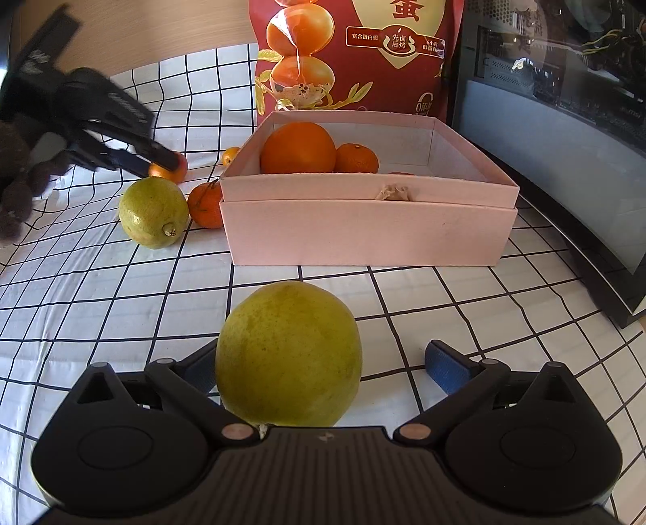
Nearer to camera: the mandarin @ column 357, row 158, or the pink box @ column 363, row 230? -> The pink box
How far away from the viewer does the green lemon @ column 153, row 212 sit? -> 196 mm
Estimate, in the real 3D scene, the distance from the red snack bag @ column 355, row 56 to the green lemon @ column 153, row 212. -> 275 mm
does point column 451, row 123 sit further than 900 mm away from the lens
Return a boolean. -> False
In three-dimensional space, how far apart are point column 502, row 45 and the large yellow-green citrus @ column 289, row 355? -> 472 mm
